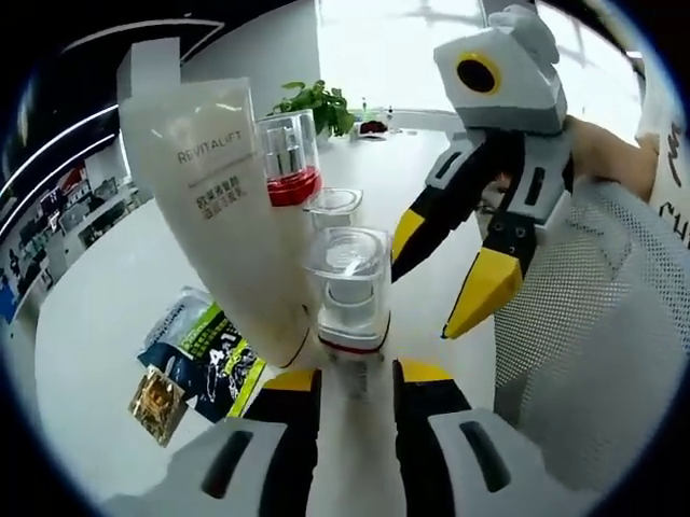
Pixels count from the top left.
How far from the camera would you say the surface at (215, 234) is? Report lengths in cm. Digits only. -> 7.3
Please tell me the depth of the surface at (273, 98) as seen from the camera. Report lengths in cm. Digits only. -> 209.2
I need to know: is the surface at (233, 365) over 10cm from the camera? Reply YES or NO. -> YES
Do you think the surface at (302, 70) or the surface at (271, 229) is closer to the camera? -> surface at (271, 229)
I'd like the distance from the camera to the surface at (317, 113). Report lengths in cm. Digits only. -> 78.2
